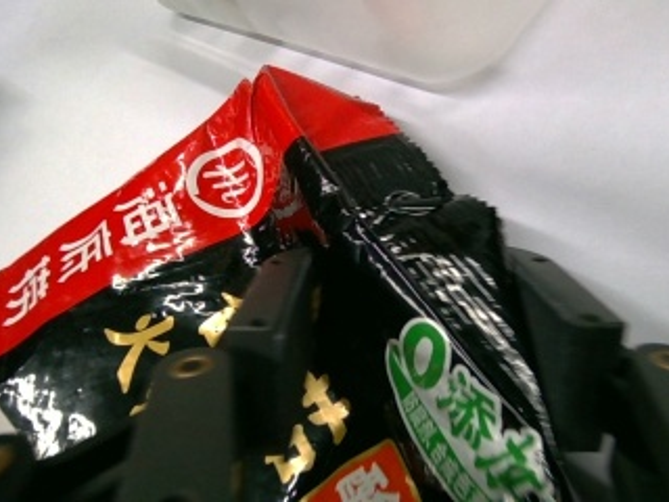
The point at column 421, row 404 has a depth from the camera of 7.4 centimetres.
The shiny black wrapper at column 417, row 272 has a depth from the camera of 7.7 centimetres.
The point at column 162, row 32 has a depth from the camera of 26.3 centimetres.
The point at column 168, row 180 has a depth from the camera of 13.2 centimetres.
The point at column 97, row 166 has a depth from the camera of 22.8 centimetres.
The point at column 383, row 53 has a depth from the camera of 14.6 centimetres.
